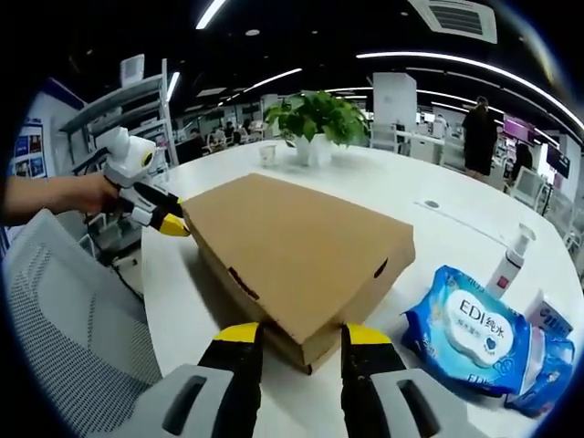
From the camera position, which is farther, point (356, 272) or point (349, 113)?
point (349, 113)

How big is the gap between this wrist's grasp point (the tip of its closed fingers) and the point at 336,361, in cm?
7.5

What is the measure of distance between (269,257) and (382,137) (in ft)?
11.167

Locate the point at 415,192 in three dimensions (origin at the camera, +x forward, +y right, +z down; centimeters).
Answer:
(47.5, 32.8, -12.1)

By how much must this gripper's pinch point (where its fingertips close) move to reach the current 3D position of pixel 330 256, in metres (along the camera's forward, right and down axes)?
(0.008, 0.010, -0.039)

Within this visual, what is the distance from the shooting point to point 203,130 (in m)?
4.980

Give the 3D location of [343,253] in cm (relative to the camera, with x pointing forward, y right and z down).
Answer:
(13.7, 3.1, 1.4)

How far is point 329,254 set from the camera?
0.451 feet

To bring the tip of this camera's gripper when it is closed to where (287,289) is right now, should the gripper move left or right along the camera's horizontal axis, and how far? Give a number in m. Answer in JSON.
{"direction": "left", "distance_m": 0.019}

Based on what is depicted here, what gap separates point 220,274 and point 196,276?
13.5 centimetres

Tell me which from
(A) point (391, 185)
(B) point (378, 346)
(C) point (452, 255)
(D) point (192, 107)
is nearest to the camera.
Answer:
(B) point (378, 346)

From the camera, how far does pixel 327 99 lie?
53.8 centimetres

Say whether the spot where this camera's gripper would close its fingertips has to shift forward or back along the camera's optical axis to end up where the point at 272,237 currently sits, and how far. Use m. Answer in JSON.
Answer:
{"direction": "forward", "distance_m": 0.032}

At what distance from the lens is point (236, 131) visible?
5.077 m

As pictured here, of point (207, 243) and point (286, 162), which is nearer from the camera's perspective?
point (207, 243)

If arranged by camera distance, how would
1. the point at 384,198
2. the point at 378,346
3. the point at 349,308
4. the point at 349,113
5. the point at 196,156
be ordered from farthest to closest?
1. the point at 196,156
2. the point at 349,113
3. the point at 384,198
4. the point at 349,308
5. the point at 378,346

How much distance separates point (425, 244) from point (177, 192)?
0.797 metres

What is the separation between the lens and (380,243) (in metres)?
0.143

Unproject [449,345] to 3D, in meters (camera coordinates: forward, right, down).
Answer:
(0.118, 0.139, 0.104)

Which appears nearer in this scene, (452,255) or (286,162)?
(452,255)

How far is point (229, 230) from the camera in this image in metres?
0.177

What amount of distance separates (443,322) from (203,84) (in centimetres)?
608.6

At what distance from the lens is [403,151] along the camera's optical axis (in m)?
2.809

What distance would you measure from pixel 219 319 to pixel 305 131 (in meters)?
0.542

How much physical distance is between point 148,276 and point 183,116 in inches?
262.38

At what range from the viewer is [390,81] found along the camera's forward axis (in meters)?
3.566

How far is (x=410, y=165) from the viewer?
2.389 feet
